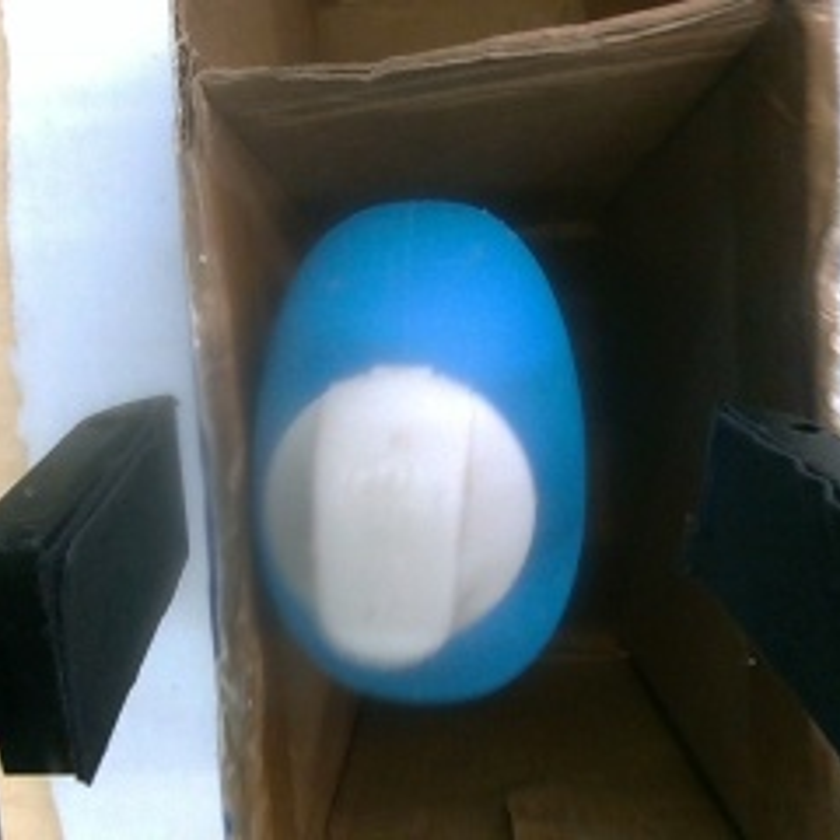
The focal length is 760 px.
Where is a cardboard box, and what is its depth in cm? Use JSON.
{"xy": [621, 120], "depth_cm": 15.7}
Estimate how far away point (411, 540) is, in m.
0.082
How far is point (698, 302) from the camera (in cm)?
16.3
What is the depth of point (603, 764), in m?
0.189
